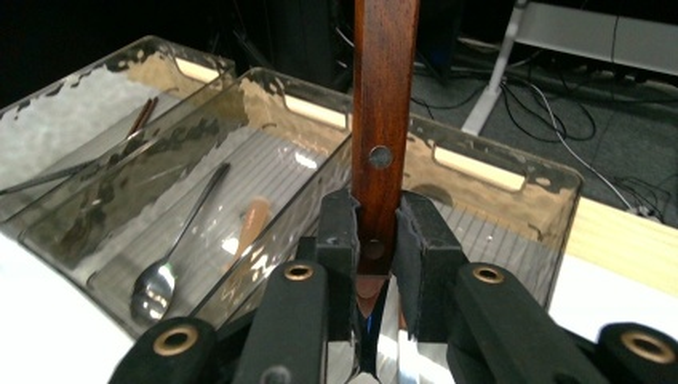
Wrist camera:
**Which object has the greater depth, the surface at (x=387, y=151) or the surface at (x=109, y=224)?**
The surface at (x=109, y=224).

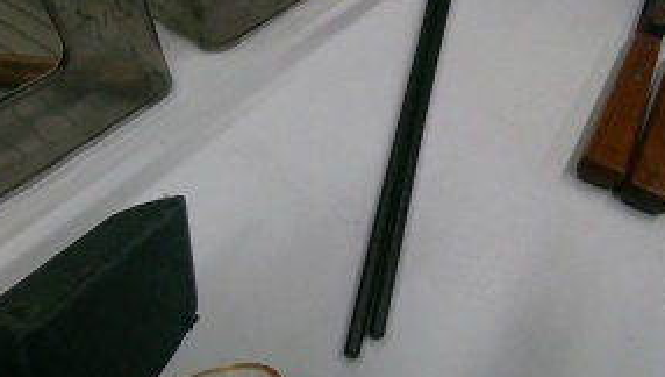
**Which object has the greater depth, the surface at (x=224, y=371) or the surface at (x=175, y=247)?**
The surface at (x=224, y=371).

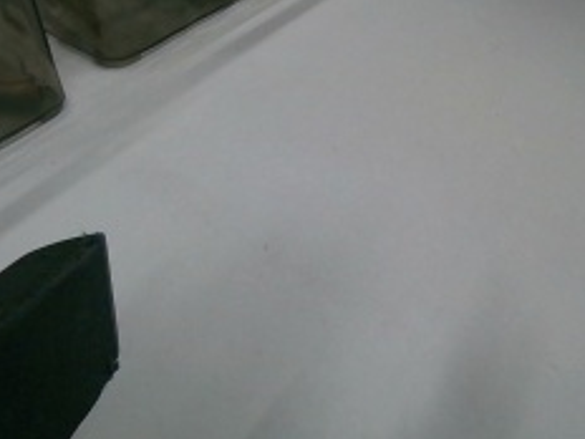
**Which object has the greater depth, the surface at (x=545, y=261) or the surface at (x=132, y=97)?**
The surface at (x=132, y=97).

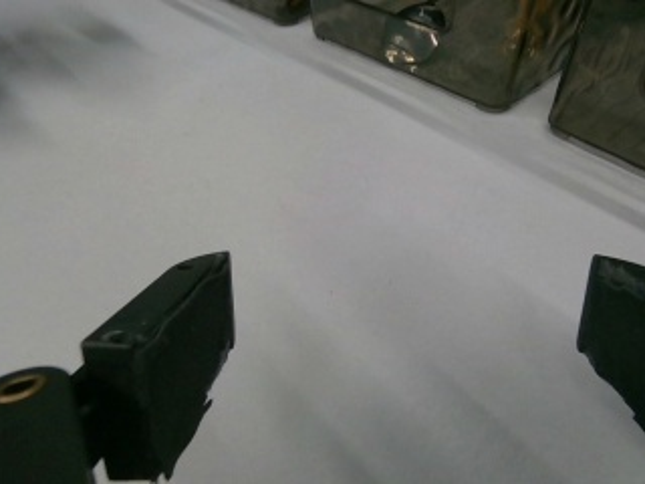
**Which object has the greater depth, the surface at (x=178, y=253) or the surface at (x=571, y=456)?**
The surface at (x=178, y=253).

